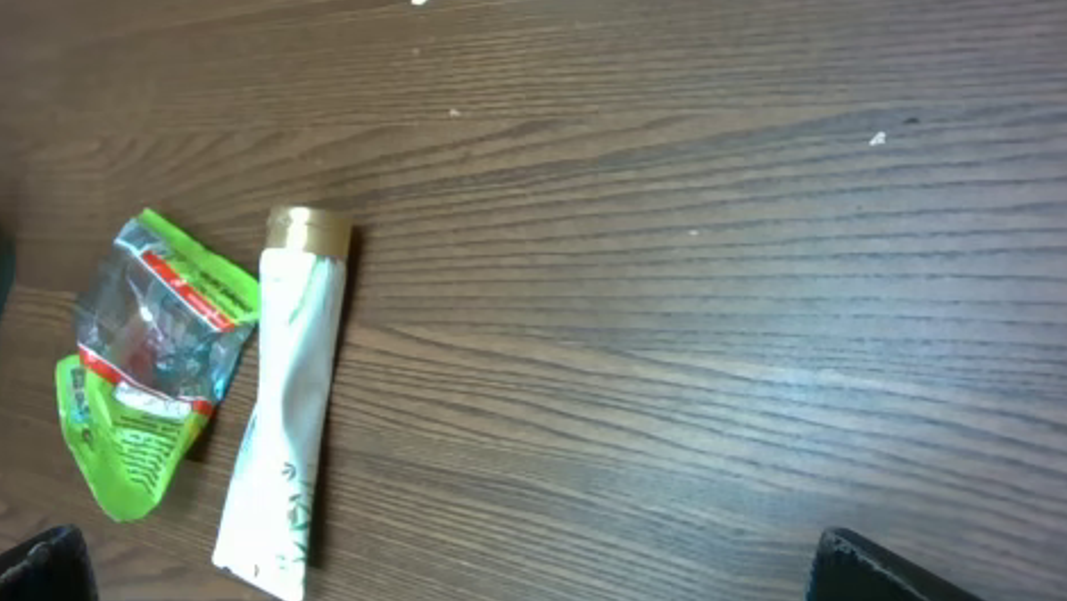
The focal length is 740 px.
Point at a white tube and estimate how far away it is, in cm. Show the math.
Position in the image: (262, 540)
Edges: (257, 583), (306, 209)
Size in the image = sqrt((306 - 257)^2 + (583 - 209)^2) = 377 px
Physical size: about 20.8 cm
Distance from the camera = focal length * physical size / size in the image = 740 * 20.8 / 377 = 40.8 cm
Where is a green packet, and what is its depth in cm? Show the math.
Position in the image: (167, 315)
Edges: (79, 465), (208, 253)
Size in the image = sqrt((208 - 79)^2 + (465 - 253)^2) = 248 px
Physical size: about 15.2 cm
Distance from the camera = focal length * physical size / size in the image = 740 * 15.2 / 248 = 45.4 cm
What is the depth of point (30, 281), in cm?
58.4
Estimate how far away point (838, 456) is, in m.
0.308
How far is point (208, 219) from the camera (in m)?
0.505
